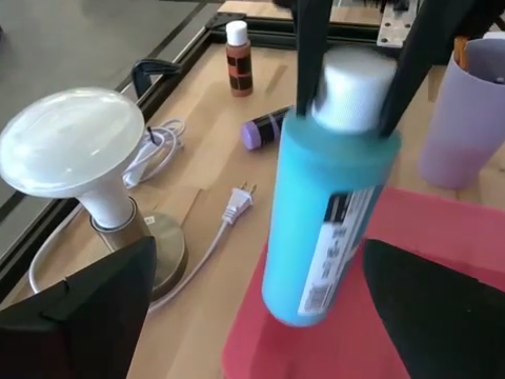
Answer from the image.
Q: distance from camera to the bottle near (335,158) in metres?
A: approx. 0.125 m
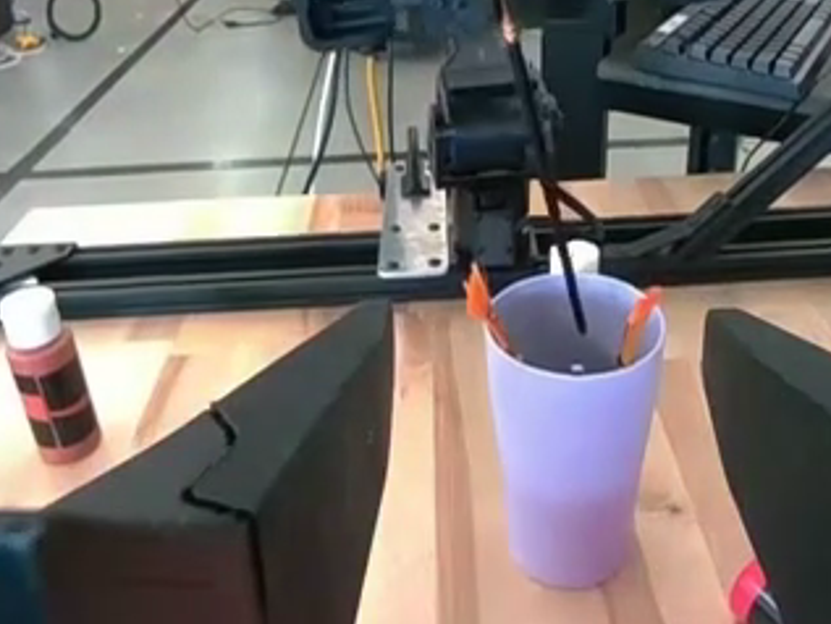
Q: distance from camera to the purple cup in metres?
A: approx. 0.341 m
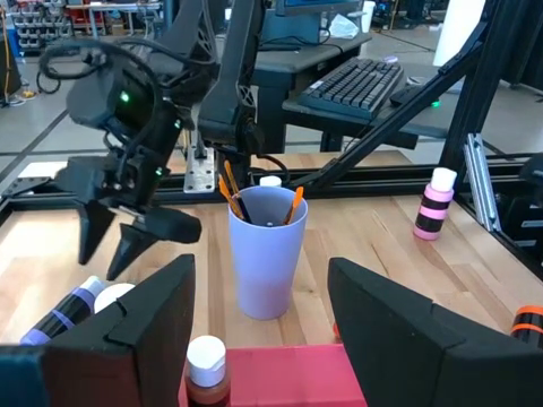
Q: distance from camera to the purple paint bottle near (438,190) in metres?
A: approx. 0.475 m
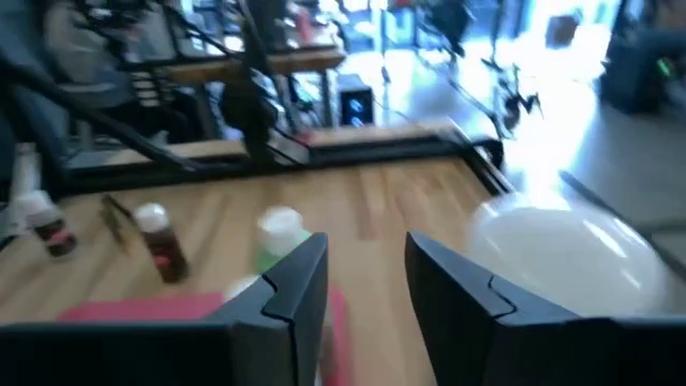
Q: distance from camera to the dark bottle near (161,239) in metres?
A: approx. 0.388 m
